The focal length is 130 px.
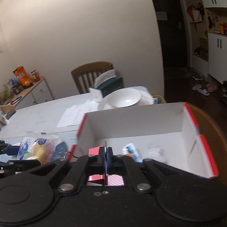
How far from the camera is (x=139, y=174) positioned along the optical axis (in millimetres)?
69

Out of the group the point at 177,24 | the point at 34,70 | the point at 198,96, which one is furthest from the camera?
the point at 177,24

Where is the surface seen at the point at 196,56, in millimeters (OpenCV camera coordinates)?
(1787, -1219, 2169)

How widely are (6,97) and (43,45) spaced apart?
662mm

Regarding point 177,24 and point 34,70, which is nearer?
point 34,70

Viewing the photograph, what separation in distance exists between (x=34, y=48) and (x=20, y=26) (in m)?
0.354

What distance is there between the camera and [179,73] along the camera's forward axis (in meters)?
2.413

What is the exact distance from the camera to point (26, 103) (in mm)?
995

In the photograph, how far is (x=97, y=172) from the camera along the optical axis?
9.4cm

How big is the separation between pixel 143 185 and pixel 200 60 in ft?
9.524

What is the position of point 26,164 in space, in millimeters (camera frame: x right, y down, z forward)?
(-117, 68, 136)

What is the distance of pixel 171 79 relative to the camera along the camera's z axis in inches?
91.13

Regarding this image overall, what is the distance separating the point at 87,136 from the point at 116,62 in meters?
1.058

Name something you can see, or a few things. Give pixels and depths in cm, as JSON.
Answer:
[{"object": "small blue-and-white tube", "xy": [133, 151], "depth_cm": 32.6}]

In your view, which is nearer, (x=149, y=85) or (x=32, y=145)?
(x=32, y=145)

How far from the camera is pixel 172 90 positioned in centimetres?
199.3

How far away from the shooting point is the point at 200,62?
2101 millimetres

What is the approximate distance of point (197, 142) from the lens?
0.751ft
